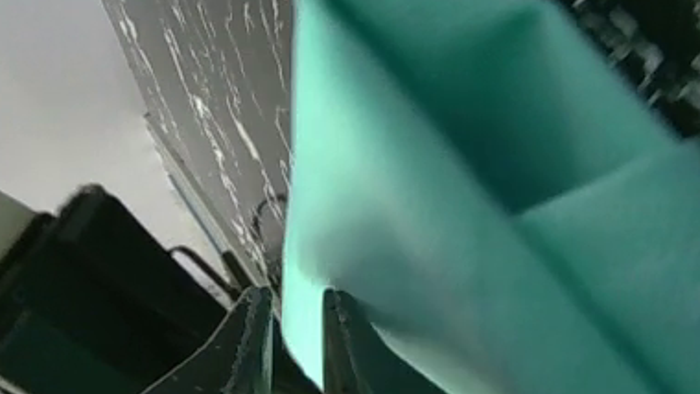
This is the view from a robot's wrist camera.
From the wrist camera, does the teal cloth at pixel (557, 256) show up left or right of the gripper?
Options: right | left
right
